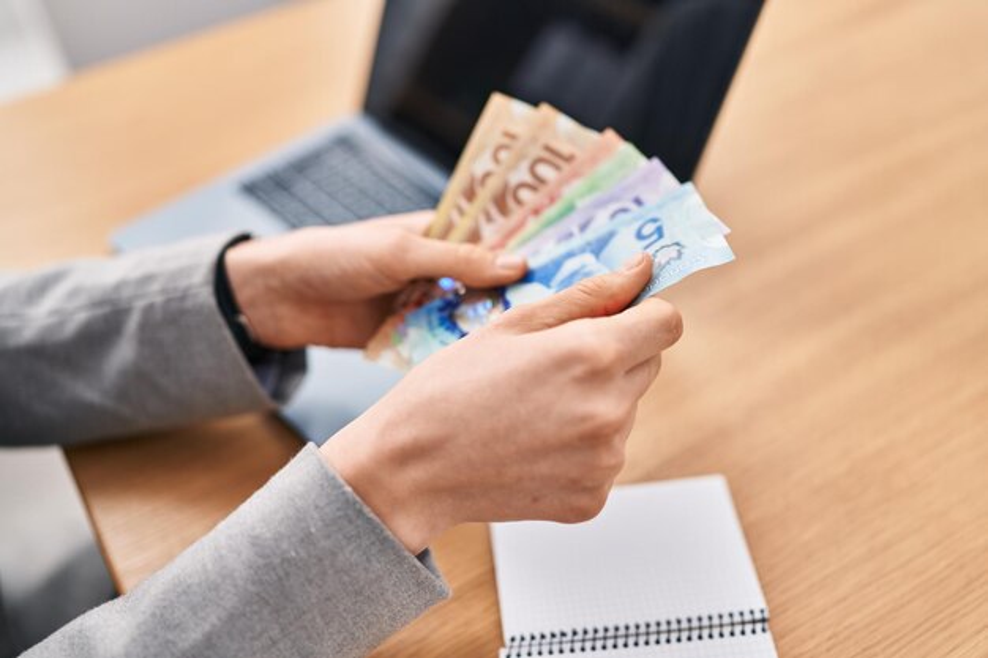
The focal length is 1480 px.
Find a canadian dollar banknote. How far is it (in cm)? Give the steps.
Pixel: (564, 269)
Endpoints: (377, 351), (715, 218)
Size in the image = √((715 − 377)² + (351 − 218)²) = 363 px
Actual size ≈ 14.5 cm
Distance = focal length × actual size ÷ size in the image = 1480 × 14.5 ÷ 363 = 59.1 cm
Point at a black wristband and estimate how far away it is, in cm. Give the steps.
Pixel: (234, 310)
Endpoints: (220, 253), (254, 363)
Size in the image = √((254 − 220)² + (363 − 253)²) = 115 px
Actual size ≈ 5.1 cm
Distance = focal length × actual size ÷ size in the image = 1480 × 5.1 ÷ 115 = 65.6 cm
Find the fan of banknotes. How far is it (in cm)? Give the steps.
Pixel: (550, 223)
Endpoints: (366, 349), (673, 175)
Size in the image = √((673 − 366)² + (349 − 175)²) = 353 px
Actual size ≈ 14.7 cm
Distance = focal length × actual size ÷ size in the image = 1480 × 14.7 ÷ 353 = 61.6 cm
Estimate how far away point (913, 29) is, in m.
0.86
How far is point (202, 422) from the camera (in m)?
0.65
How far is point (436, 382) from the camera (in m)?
0.53
